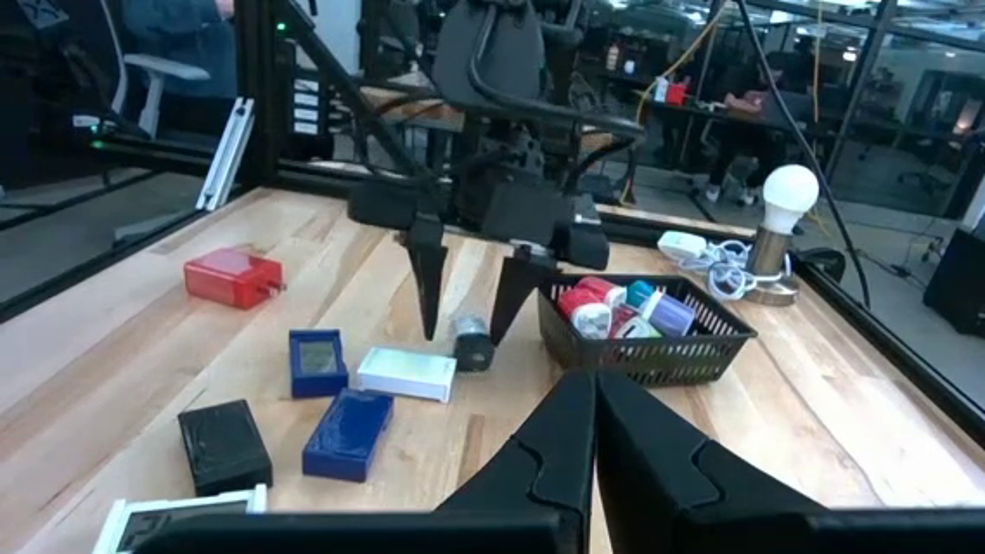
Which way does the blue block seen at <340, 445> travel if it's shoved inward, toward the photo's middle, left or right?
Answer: right
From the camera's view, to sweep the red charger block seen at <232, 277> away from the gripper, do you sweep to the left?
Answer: yes
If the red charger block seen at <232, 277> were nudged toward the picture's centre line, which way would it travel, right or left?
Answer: right
